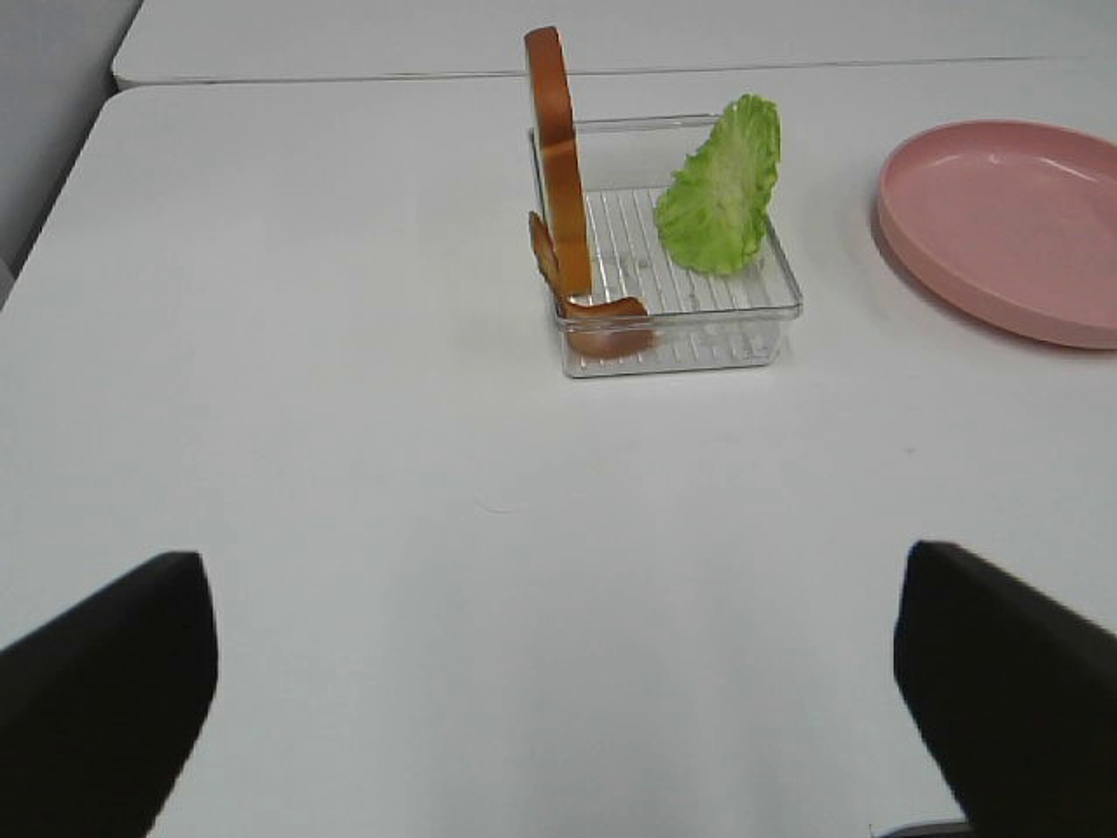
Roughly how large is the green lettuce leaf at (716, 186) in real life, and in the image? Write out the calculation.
Actual span ≈ 10.6 cm
Edges: (699, 269), (735, 102)
Apparent span = √((735 − 699)² + (269 − 102)²) = 171 px
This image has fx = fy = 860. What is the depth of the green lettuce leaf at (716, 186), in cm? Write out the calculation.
Depth = focal length × actual span / apparent span = 860 × 10.6 / 171 = 53.3 cm
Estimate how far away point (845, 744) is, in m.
0.348
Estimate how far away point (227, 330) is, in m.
0.502
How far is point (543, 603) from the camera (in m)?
0.388
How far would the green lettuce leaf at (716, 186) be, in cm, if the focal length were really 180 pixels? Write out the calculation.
Depth = focal length × actual span / apparent span = 180 × 10.6 / 171 = 11.2 cm
